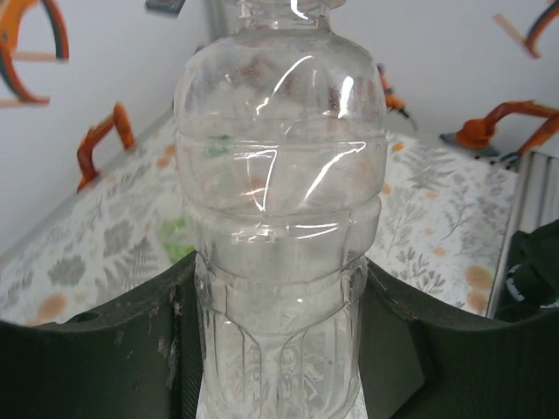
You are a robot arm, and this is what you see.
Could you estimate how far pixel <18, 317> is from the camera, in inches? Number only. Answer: 20.3
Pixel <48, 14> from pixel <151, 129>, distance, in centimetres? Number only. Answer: 28.7
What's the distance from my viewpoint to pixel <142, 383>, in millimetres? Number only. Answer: 74
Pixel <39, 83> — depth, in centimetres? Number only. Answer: 54.7
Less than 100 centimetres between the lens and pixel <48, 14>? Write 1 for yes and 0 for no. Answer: 1
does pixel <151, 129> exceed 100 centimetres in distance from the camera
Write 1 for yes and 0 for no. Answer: 0
